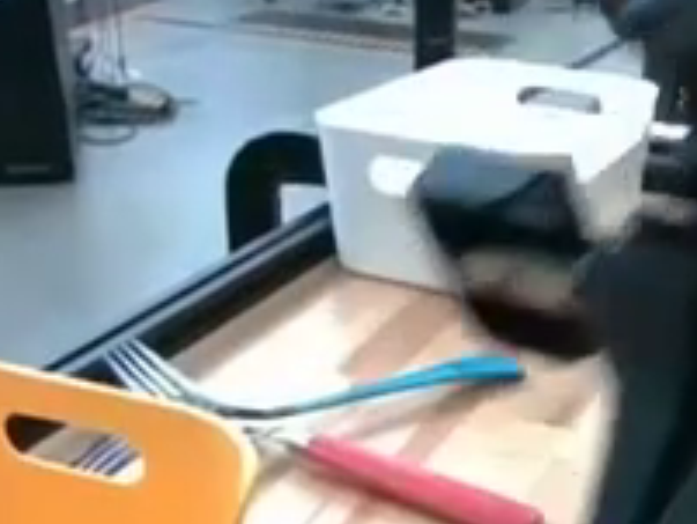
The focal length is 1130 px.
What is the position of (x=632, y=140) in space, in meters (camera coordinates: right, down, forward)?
(0.160, -0.069, 0.626)

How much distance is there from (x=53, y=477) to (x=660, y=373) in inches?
7.70

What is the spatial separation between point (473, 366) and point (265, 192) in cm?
25.6

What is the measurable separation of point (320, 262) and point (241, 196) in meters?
0.106

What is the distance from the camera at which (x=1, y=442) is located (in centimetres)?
33.5

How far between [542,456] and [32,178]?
11.594 feet

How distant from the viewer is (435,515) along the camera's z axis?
1.278ft

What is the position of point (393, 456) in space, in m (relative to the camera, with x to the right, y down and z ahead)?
(0.017, 0.071, 0.413)

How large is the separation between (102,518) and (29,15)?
3.576 meters

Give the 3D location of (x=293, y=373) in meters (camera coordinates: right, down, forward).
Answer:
(-0.022, 0.049, 0.503)

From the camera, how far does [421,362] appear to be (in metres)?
0.506

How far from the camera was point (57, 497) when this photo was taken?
13.03 inches

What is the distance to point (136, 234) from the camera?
3.273 metres

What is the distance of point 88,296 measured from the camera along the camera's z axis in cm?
288.4

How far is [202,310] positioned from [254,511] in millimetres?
163

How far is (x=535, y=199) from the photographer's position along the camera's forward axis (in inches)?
9.27

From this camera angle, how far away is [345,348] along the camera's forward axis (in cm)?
52.5

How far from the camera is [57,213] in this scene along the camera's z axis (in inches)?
136.89
